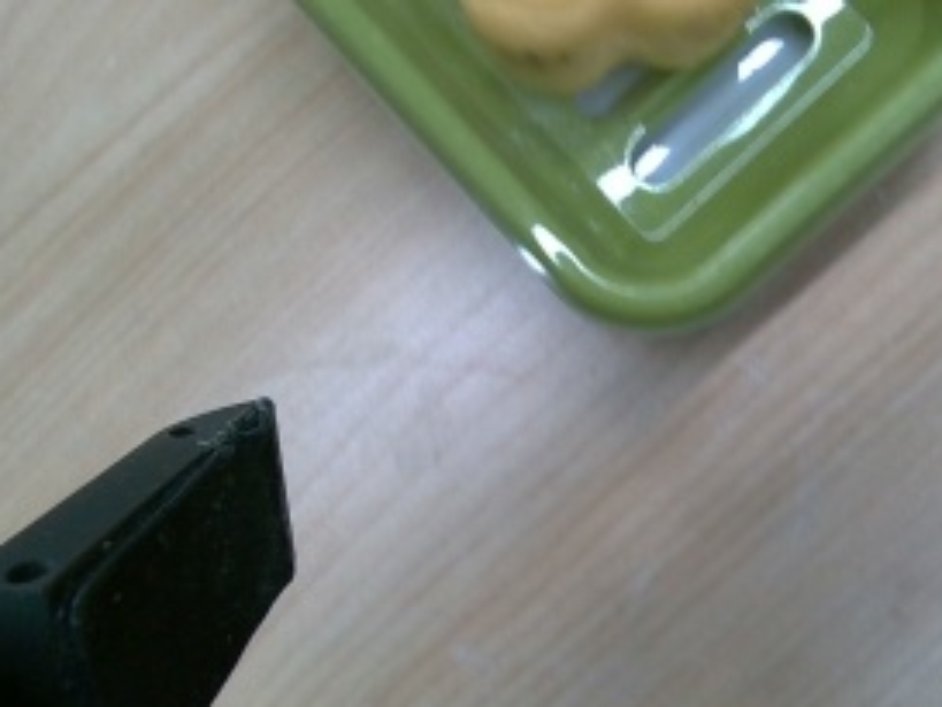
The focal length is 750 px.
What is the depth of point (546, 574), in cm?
16.1
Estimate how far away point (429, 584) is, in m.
0.165
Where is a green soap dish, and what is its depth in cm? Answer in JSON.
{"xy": [657, 184], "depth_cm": 14.5}
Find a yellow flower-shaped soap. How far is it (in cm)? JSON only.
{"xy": [560, 43], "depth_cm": 12.3}
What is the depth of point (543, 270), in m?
0.121
